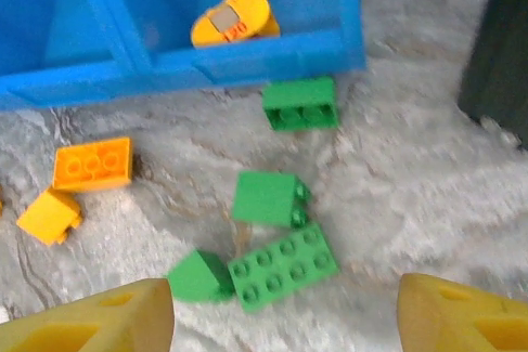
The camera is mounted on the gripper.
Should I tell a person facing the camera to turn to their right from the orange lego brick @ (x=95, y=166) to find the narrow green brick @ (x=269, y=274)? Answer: no
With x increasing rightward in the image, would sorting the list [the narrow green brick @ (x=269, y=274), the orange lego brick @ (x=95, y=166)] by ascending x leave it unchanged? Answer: no
